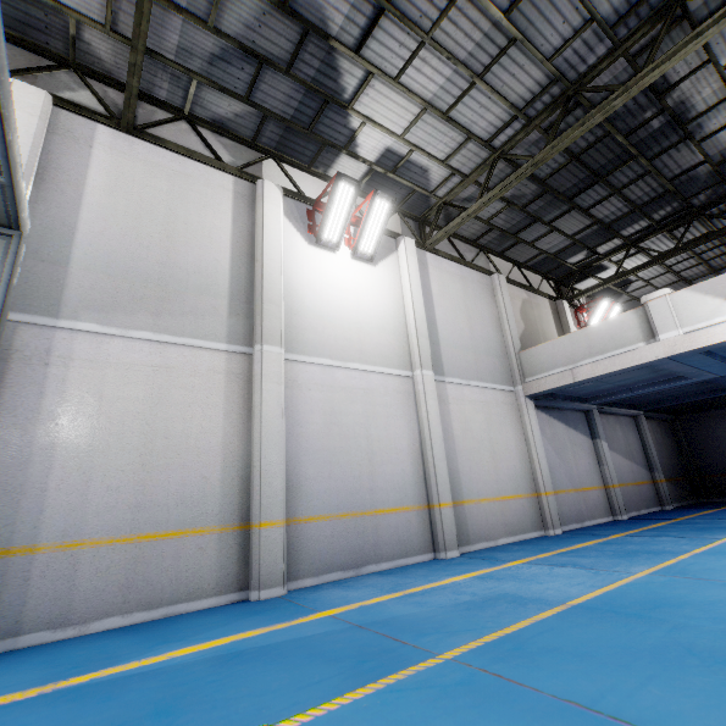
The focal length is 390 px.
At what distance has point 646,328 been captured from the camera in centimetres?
937

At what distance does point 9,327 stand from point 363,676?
6.11m

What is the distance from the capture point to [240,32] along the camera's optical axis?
6820 mm

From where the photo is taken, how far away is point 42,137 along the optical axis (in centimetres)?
621

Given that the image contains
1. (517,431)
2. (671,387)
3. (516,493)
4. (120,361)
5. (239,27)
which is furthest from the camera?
(671,387)

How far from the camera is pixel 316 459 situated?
290 inches

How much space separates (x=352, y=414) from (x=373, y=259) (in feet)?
13.2

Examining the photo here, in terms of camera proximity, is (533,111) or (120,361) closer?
(120,361)

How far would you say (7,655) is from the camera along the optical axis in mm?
4305

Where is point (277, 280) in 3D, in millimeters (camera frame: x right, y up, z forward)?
(-1719, 1670, 7841)

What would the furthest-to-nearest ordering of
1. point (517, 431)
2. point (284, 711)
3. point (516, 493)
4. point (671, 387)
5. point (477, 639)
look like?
1. point (671, 387)
2. point (517, 431)
3. point (516, 493)
4. point (477, 639)
5. point (284, 711)

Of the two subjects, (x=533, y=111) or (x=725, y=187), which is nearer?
(x=533, y=111)

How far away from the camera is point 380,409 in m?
8.62

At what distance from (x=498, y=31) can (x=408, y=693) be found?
9717 millimetres

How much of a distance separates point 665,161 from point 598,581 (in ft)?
36.0

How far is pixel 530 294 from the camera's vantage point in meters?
14.3

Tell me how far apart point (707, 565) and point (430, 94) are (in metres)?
9.66

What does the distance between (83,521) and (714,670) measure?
661 cm

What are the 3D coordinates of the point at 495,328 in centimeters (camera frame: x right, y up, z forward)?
(419, 108, 1230)

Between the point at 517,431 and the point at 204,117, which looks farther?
the point at 517,431

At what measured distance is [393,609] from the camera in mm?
4852

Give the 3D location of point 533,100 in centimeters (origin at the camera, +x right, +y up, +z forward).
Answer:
(369, 567, 839)

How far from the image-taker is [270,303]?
24.9ft
